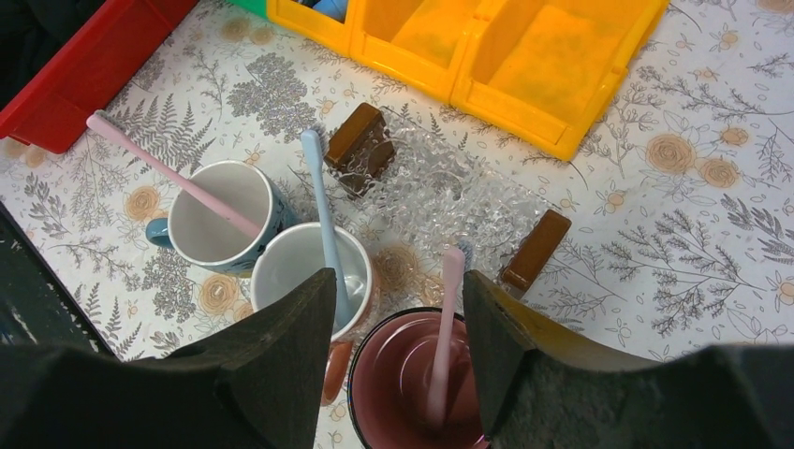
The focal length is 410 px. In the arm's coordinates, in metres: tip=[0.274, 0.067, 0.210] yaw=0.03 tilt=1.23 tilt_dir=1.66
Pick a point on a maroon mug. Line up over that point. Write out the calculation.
Maroon mug: pixel (392, 360)
Spot straight below the gripper: (425, 312)
Error right in the image ≈ -0.023 m
Error up in the image ≈ -0.025 m
Image right, in the arm's axes = (cos(yaw), sin(yaw)) = (cos(0.03), sin(0.03)) = (1.000, 0.030)
Image up, in the arm's axes = (-sin(yaw), cos(yaw)) = (-0.030, 1.000)
Move = error right × image right + error up × image up = -0.023 × (1.000, 0.030) + (-0.025) × (-0.030, 1.000) = (-0.022, -0.026) m
New position = tip + move = (0.274, 0.067) + (-0.022, -0.026) = (0.252, 0.041) m
Length of the move = √((-0.022)² + (-0.026)²) = 0.034 m
Lined up before the move (within 0.02 m)? 0.034 ≥ 0.02, so no
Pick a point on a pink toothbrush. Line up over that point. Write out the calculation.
Pink toothbrush: pixel (100, 122)
Spot straight below the gripper: (425, 312)
Error right in the image ≈ -0.200 m
Error up in the image ≈ 0.118 m
Image right, in the arm's axes = (cos(yaw), sin(yaw)) = (cos(0.03), sin(0.03)) = (1.000, 0.030)
Image up, in the arm's axes = (-sin(yaw), cos(yaw)) = (-0.030, 1.000)
Move = error right × image right + error up × image up = -0.200 × (1.000, 0.030) + 0.118 × (-0.030, 1.000) = (-0.204, 0.112) m
New position = tip + move = (0.274, 0.067) + (-0.204, 0.112) = (0.070, 0.179) m
Length of the move = √((-0.204)² + 0.112²) = 0.233 m
Lined up before the move (within 0.02 m)? 0.233 ≥ 0.02, so no
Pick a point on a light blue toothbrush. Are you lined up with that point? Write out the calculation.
Light blue toothbrush: pixel (313, 136)
Spot straight below the gripper: (425, 312)
Error right in the image ≈ -0.053 m
Error up in the image ≈ 0.089 m
Image right, in the arm's axes = (cos(yaw), sin(yaw)) = (cos(0.03), sin(0.03)) = (1.000, 0.030)
Image up, in the arm's axes = (-sin(yaw), cos(yaw)) = (-0.030, 1.000)
Move = error right × image right + error up × image up = -0.053 × (1.000, 0.030) + 0.089 × (-0.030, 1.000) = (-0.056, 0.087) m
New position = tip + move = (0.274, 0.067) + (-0.056, 0.087) = (0.218, 0.154) m
Length of the move = √((-0.056)² + 0.087²) = 0.103 m
Lined up (within 0.02 m)? 0.103 ≥ 0.02, so no
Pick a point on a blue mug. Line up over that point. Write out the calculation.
Blue mug: pixel (213, 245)
Spot straight below the gripper: (425, 312)
Error right in the image ≈ -0.169 m
Error up in the image ≈ 0.061 m
Image right, in the arm's axes = (cos(yaw), sin(yaw)) = (cos(0.03), sin(0.03)) = (1.000, 0.030)
Image up, in the arm's axes = (-sin(yaw), cos(yaw)) = (-0.030, 1.000)
Move = error right × image right + error up × image up = -0.169 × (1.000, 0.030) + 0.061 × (-0.030, 1.000) = (-0.171, 0.056) m
New position = tip + move = (0.274, 0.067) + (-0.171, 0.056) = (0.103, 0.123) m
Length of the move = √((-0.171)² + 0.056²) = 0.180 m
Lined up before the move (within 0.02 m)? 0.180 ≥ 0.02, so no
